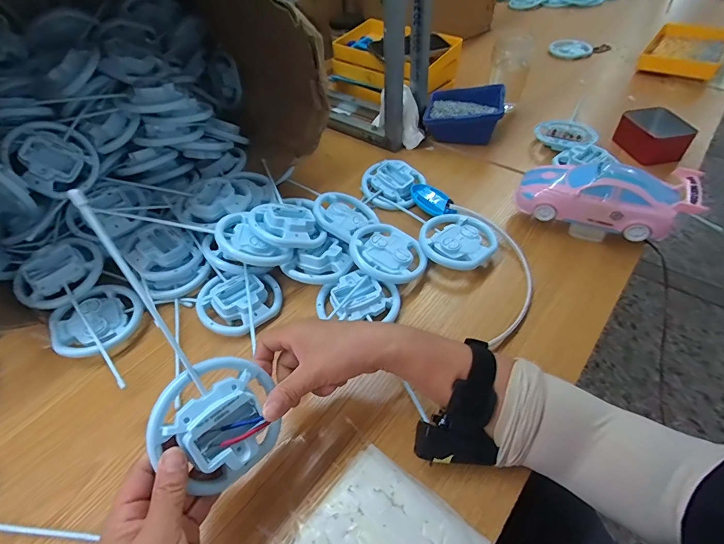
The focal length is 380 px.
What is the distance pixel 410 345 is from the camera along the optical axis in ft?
1.054

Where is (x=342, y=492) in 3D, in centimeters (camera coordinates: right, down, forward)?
(-1.9, 20.5, 35.8)

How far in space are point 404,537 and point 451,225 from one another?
38.2 cm

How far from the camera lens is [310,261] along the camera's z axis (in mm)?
499

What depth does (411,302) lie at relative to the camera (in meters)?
0.498

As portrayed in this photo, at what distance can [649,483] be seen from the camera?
0.894ft

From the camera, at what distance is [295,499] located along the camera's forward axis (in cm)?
35.9

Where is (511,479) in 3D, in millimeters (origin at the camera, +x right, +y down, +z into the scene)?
(137, 190, 352)

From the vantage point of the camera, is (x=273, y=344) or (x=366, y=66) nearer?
(x=273, y=344)

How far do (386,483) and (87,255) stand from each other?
0.478 meters

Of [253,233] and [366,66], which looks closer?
[253,233]

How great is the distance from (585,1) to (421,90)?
2.279ft

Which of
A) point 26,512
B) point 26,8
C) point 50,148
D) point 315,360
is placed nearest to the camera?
point 315,360

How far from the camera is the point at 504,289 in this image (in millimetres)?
501

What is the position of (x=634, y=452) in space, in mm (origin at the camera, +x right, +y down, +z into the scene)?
(205, 136, 289)

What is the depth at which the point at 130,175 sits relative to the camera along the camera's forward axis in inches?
23.78

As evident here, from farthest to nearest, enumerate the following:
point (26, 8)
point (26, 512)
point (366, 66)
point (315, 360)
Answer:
1. point (366, 66)
2. point (26, 8)
3. point (26, 512)
4. point (315, 360)

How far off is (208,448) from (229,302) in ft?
0.706

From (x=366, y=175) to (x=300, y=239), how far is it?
0.206m

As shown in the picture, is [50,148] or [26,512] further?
[50,148]

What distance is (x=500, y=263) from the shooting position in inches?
20.89

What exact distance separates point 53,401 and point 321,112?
1.782ft

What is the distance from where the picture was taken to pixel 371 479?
0.363 meters
